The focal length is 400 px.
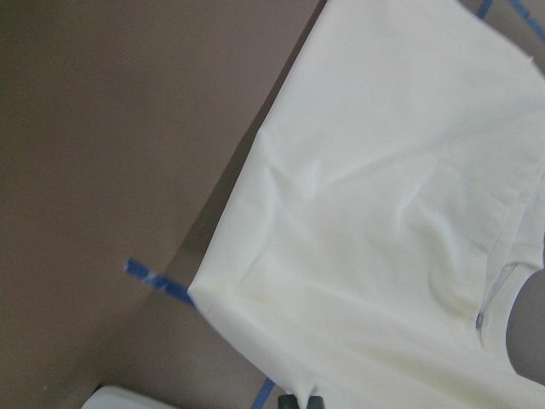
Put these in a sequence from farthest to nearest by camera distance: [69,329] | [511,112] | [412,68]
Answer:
[511,112] → [412,68] → [69,329]

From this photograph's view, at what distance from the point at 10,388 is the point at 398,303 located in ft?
1.040

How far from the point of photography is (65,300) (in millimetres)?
290

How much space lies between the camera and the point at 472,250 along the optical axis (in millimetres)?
402

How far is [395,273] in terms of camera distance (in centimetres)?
36.9

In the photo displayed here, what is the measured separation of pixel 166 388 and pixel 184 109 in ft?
0.728

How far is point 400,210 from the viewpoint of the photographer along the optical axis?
14.55 inches

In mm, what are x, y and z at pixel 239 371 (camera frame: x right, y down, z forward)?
(-28, 140, 337)

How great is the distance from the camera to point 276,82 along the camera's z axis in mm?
330

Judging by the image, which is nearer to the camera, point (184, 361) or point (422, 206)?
point (184, 361)

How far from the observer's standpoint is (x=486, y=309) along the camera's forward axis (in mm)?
416

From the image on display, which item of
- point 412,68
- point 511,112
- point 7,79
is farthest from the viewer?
point 511,112

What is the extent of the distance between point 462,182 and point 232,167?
0.233 m

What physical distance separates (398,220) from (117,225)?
0.245m

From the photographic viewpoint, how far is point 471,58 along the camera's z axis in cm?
38.8

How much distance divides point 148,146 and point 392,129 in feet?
0.698

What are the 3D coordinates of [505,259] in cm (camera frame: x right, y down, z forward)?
(24.6, 5.6, 41.9)

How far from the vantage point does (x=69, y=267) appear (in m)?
0.289

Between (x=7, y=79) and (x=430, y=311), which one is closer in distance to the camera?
(x=7, y=79)

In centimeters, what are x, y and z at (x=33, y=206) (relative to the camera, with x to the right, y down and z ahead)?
(-16.8, 0.0, 27.8)

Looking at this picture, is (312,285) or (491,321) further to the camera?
(491,321)

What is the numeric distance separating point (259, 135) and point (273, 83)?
48mm

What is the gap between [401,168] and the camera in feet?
1.207
